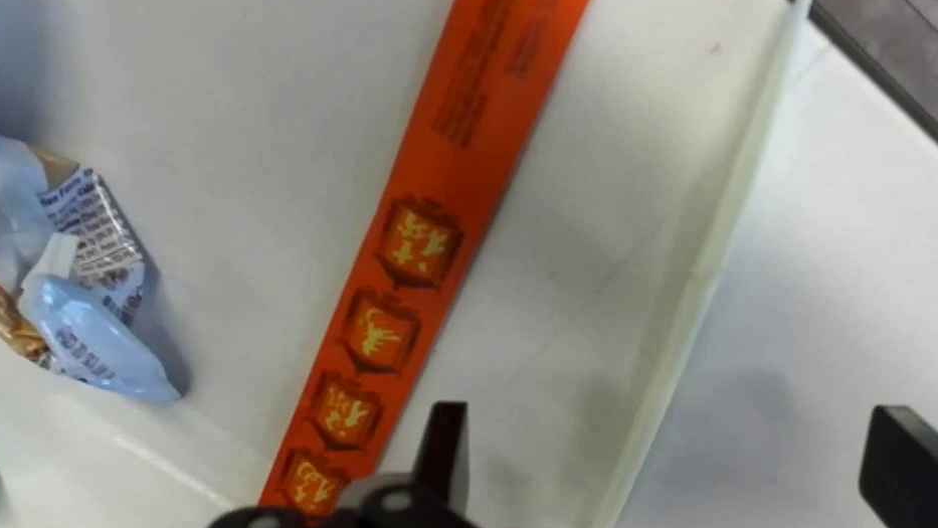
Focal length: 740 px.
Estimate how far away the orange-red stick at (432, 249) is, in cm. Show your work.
True size ≈ 2.8 cm
Opposite edges: (371, 222), (468, 265)
Size in the image = √((468 - 371)² + (265 - 222)²) = 106 px
Depth = focal length × true size / size in the image = 740 × 2.8 / 106 = 19.5 cm
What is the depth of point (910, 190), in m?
0.171
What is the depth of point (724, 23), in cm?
16.6
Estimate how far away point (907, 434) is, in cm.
14.3
